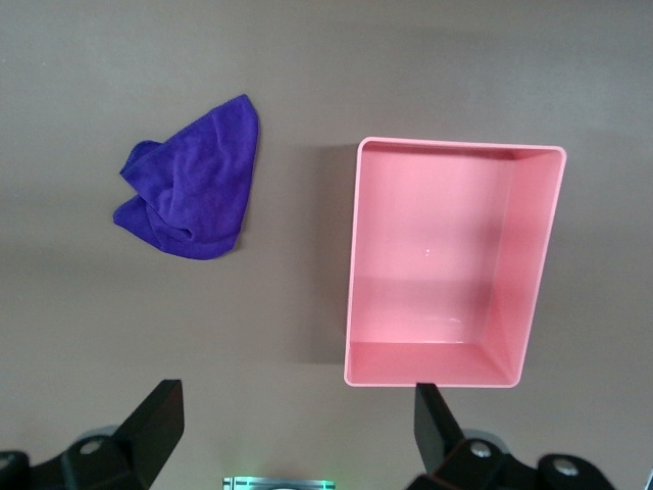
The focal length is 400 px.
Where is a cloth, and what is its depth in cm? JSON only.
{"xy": [191, 179], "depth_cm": 51.5}
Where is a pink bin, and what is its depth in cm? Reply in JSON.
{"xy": [454, 216], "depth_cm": 56.2}
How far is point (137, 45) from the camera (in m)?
0.488
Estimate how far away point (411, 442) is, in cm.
67.8
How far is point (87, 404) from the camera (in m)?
0.632
